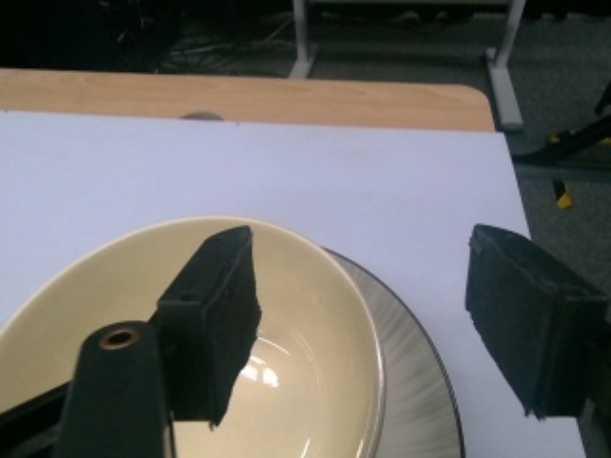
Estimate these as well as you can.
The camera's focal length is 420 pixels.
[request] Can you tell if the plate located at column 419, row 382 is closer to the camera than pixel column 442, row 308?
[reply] yes
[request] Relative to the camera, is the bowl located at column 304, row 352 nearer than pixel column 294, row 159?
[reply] yes
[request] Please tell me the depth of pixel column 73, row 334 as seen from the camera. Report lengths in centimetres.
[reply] 14.8 centimetres
